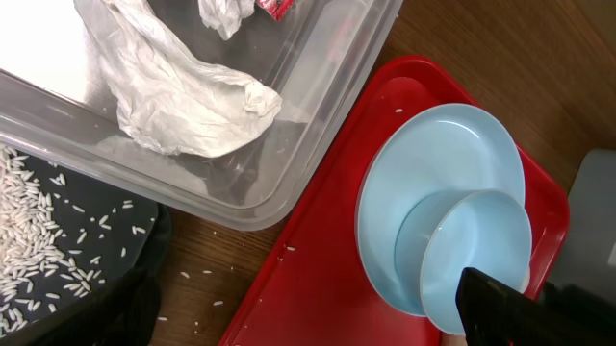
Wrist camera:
<question>Would lining up on the tissue at [183, 96] mean heading right? (yes/no)</question>
<answer>no</answer>
<question>what's the forward distance to the tissue at [183, 96] from the fingertips along the tool axis
Use m. No need to be exact.</question>
<answer>0.11 metres</answer>
